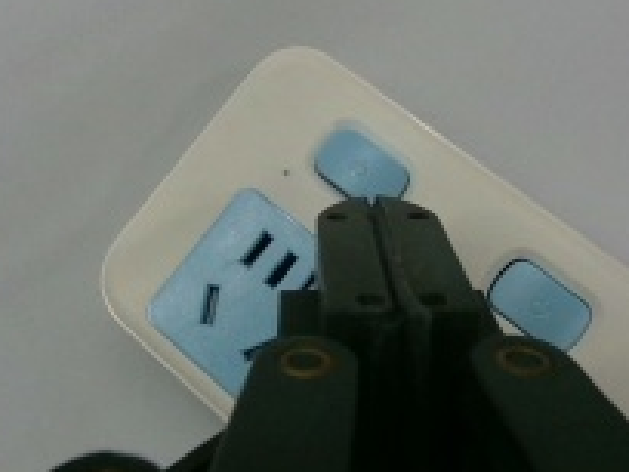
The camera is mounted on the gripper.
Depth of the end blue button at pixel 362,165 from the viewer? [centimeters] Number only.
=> 13.4
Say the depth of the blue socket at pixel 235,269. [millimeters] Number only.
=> 135
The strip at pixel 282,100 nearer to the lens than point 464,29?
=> Yes.
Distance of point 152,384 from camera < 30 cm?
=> Yes.
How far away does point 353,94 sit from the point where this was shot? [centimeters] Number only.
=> 13.7
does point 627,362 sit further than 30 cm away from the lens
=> No.
